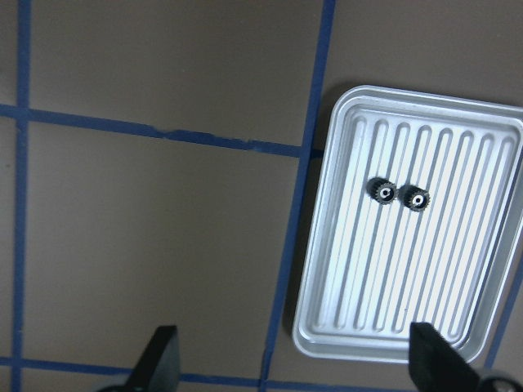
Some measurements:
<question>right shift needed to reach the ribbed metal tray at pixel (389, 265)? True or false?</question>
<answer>True.</answer>
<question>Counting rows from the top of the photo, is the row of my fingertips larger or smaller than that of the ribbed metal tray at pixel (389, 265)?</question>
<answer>Larger.</answer>
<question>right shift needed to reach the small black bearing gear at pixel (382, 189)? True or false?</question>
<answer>True.</answer>
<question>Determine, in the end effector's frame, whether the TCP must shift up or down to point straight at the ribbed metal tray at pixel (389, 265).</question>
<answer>Down.</answer>
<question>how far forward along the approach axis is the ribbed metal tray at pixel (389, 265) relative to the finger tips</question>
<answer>~7.9 inches.</answer>
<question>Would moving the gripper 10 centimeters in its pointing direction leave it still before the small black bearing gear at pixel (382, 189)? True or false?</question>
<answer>True.</answer>
